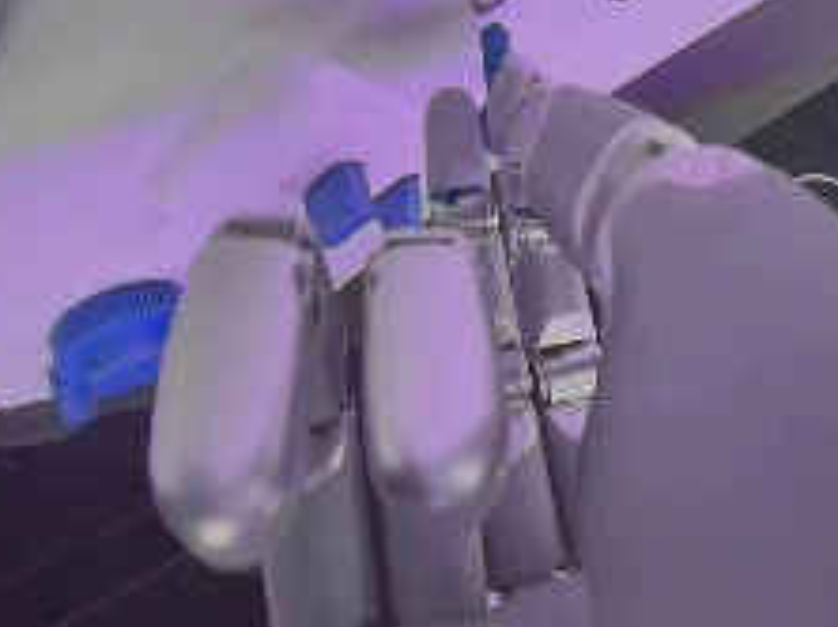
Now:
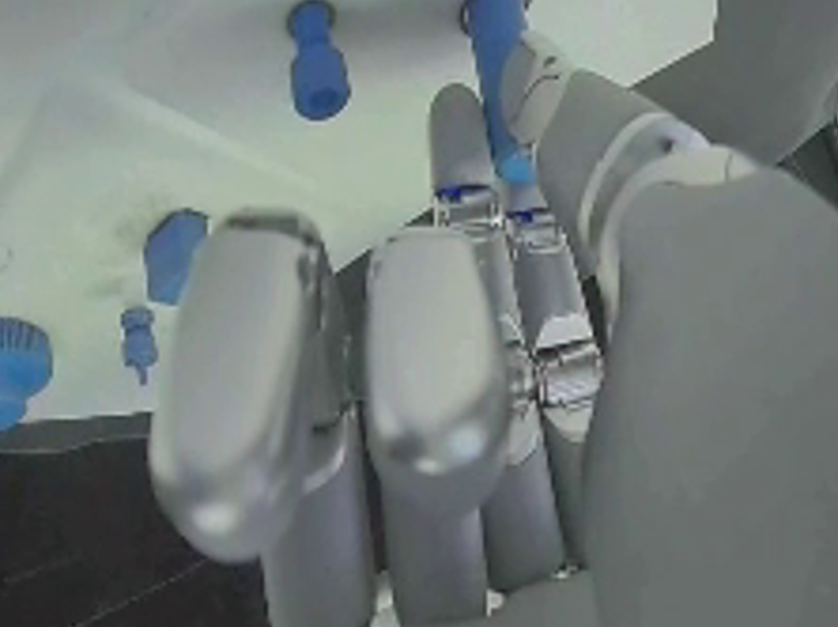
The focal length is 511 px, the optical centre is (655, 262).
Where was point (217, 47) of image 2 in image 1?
[406, 19]
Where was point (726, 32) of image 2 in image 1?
out of view
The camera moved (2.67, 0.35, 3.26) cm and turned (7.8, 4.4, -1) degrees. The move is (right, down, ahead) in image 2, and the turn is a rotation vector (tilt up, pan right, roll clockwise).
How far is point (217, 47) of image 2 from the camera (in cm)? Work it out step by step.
In image 1: (406, 19)
Lens distortion: too large to triangulate
Depth ≈ 8.8 cm
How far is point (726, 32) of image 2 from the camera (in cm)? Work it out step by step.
In image 1: out of view, so can't triangulate
Depth ≈ 24.7 cm
